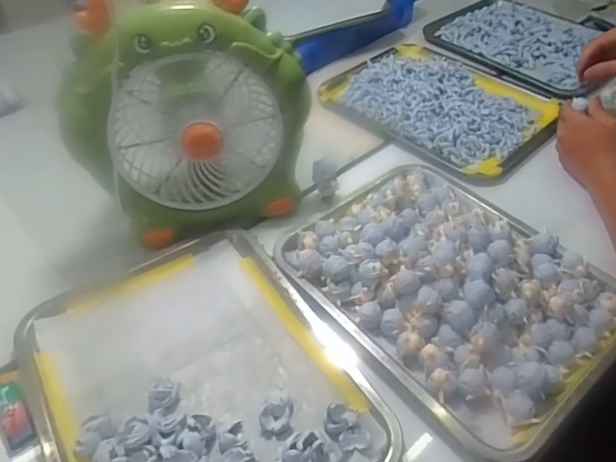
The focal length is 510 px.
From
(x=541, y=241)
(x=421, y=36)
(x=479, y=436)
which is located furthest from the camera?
(x=421, y=36)

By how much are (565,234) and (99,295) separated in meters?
0.58

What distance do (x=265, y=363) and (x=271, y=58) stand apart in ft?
1.05

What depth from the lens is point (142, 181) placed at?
645mm

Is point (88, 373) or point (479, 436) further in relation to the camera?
point (88, 373)

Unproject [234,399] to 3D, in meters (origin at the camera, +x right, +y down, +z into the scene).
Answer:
(-0.068, 0.158, 0.493)

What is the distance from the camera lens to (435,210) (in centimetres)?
63.2

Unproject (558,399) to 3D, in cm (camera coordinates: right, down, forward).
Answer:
(22.9, 15.4, 45.4)

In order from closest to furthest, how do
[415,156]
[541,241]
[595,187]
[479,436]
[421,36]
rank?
[479,436] → [541,241] → [595,187] → [415,156] → [421,36]

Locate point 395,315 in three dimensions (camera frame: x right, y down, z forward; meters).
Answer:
(0.092, 0.089, 0.532)

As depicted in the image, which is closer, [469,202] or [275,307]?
[275,307]

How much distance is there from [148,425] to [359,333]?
0.21 meters

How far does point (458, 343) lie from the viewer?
50.0 centimetres

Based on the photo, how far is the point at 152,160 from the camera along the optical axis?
2.213 feet

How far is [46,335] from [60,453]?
14.0 centimetres

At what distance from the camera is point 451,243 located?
1.870 ft

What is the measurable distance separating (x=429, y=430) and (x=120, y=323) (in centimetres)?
34.1

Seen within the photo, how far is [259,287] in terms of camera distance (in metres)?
0.59

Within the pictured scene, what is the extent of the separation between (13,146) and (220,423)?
0.61 meters

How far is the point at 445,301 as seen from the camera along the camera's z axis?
509mm

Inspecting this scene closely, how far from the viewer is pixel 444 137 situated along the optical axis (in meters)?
0.74

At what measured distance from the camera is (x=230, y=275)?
0.61 m
